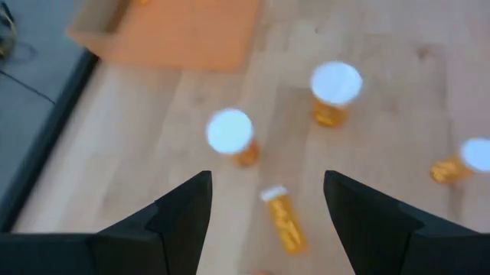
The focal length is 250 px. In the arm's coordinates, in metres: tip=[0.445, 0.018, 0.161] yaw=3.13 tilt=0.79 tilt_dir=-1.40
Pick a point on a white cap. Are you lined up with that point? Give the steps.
White cap: at (335, 81)
Spot straight below the gripper: (285, 220)
Offset right in the image ≈ 0.056 m
Offset up in the image ≈ 0.117 m
Image right, in the arm's axes = (cos(yaw), sin(yaw)) = (cos(3.13), sin(3.13)) = (-1.000, 0.012)
Image up, in the arm's axes = (-sin(yaw), cos(yaw)) = (-0.012, -1.000)
Move = offset right * image right + offset up * image up = 0.056 * (-1.000, 0.012) + 0.117 * (-0.012, -1.000) = (-0.057, -0.116) m
Target = tip + move = (0.445, 0.018) + (-0.057, -0.116) = (0.388, -0.098) m
Length of the move = sqrt((-0.057)^2 + (-0.116)^2) = 0.129 m
Lined up (within 0.02 m)? 0.129 >= 0.02, so no
